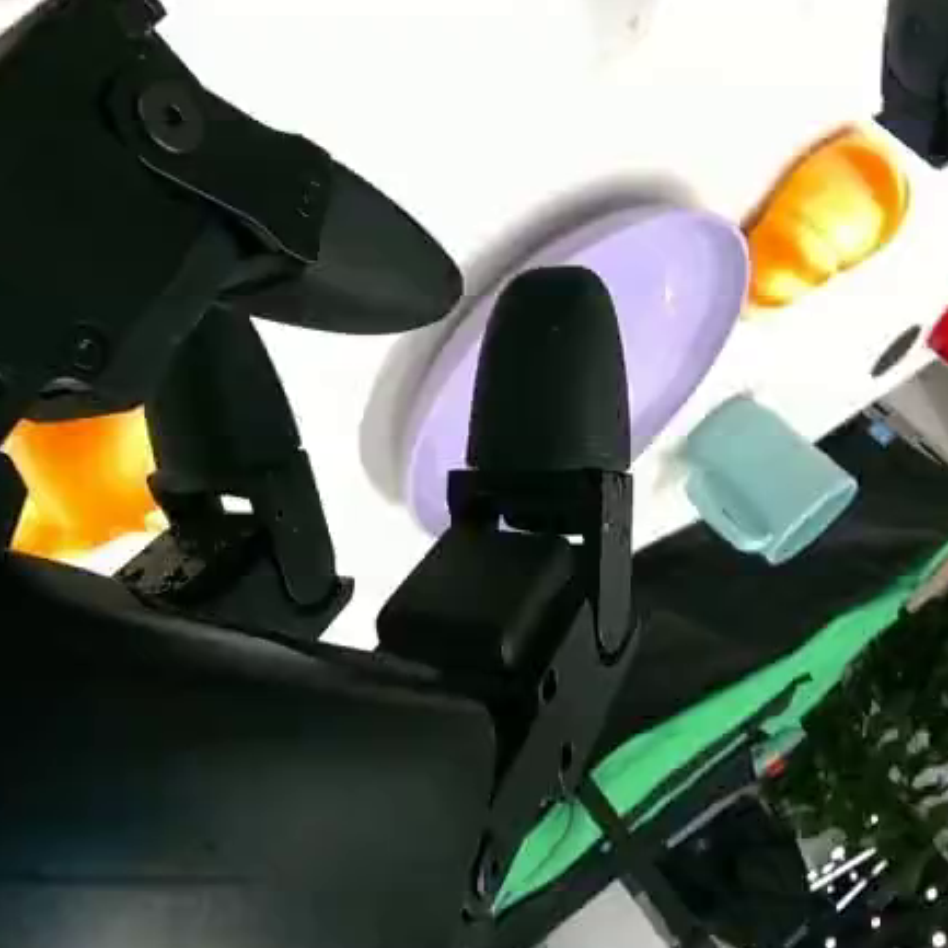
### Can you estimate how wide the mug actually is (centimeters)?
about 8.9 cm

